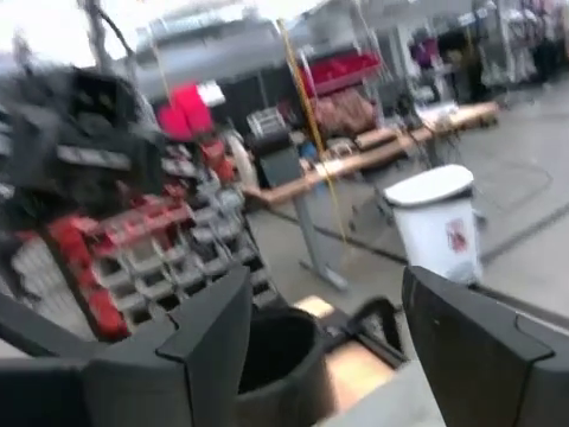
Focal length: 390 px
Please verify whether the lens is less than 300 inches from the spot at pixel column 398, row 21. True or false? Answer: True
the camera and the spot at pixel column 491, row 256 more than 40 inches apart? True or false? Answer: True
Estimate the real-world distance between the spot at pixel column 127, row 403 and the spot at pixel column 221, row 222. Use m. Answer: 2.164 meters
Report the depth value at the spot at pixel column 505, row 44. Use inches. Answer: 215.0 inches
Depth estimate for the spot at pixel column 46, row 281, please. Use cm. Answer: 237.0 centimeters
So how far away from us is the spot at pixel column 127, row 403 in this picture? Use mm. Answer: 42 millimeters
